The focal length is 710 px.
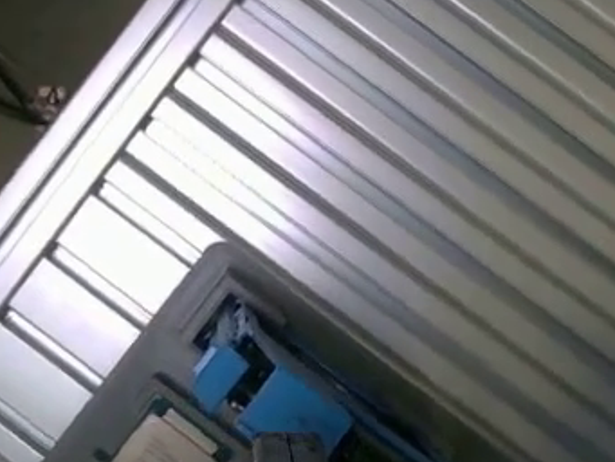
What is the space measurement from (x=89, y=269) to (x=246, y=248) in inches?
3.10

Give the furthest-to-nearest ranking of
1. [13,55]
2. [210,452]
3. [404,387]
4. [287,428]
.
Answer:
[13,55] > [404,387] > [210,452] > [287,428]

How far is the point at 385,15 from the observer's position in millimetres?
358

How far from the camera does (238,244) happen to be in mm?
352

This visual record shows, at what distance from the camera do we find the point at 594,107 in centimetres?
36.6

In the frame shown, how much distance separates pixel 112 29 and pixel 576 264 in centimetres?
96.1

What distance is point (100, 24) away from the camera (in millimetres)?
1133

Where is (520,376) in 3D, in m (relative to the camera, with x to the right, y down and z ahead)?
(0.103, 0.070, 0.366)

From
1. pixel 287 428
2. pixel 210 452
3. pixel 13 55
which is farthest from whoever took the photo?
pixel 13 55

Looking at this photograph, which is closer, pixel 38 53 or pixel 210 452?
pixel 210 452

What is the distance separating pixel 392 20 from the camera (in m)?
0.361

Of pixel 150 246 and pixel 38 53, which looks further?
pixel 38 53

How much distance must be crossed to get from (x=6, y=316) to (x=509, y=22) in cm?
29.3

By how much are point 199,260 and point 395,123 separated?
119 millimetres

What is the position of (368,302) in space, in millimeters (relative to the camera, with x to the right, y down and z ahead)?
(29, 35, 358)

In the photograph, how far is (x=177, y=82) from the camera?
13.71 inches

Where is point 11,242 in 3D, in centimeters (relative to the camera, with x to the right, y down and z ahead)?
(-14.8, 0.6, 34.2)

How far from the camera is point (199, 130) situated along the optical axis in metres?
0.350

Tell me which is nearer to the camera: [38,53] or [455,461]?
[455,461]

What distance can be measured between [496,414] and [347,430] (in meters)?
0.190

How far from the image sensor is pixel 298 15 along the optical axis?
1.160 feet

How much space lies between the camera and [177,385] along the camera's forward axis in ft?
1.124

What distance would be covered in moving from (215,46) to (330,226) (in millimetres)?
107
